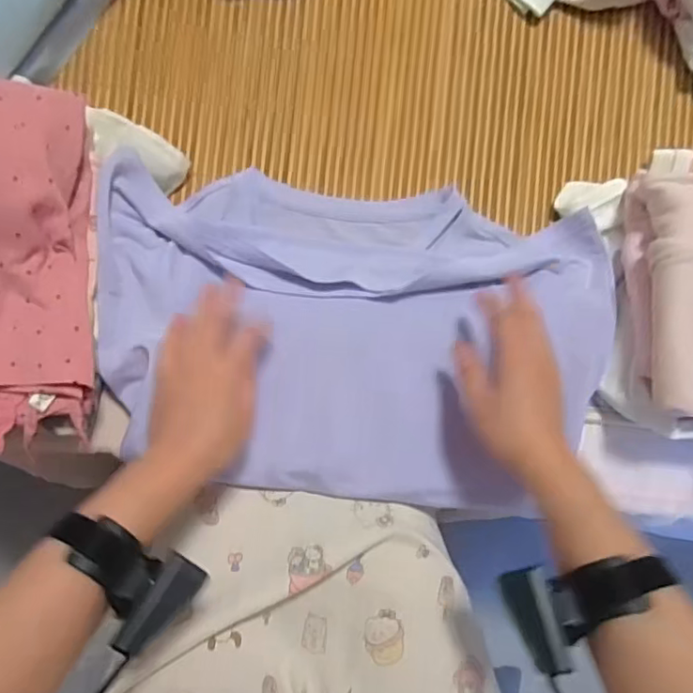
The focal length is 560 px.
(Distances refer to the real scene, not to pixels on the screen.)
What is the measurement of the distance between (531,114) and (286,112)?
24.1cm

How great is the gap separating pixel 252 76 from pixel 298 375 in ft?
0.967

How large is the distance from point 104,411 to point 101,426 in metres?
0.014

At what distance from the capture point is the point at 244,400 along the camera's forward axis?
1.434ft

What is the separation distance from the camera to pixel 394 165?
0.593 metres

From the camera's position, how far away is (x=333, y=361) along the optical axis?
20.16 inches

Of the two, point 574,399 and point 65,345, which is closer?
point 65,345

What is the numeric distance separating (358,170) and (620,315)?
27.9cm

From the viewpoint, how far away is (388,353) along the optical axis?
521 mm

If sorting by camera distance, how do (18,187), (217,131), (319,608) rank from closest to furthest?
(18,187) < (319,608) < (217,131)

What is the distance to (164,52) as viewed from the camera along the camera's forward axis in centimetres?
58.7

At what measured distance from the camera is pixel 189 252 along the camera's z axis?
51.5 cm

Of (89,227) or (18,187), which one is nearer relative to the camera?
(18,187)

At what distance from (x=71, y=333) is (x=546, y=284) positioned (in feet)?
1.363

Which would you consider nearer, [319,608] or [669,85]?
[319,608]

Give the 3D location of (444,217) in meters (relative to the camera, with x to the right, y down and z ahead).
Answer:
(0.087, -0.111, 0.567)

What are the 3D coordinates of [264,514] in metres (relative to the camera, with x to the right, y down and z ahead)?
(-0.076, 0.154, 0.483)

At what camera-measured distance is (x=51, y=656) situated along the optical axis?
0.927ft

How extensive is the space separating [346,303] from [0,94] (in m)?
0.303

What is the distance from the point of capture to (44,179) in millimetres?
441

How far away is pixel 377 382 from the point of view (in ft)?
1.696

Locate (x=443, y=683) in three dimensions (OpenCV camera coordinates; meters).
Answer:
(0.080, 0.282, 0.432)

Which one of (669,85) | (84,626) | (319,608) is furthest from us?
(669,85)
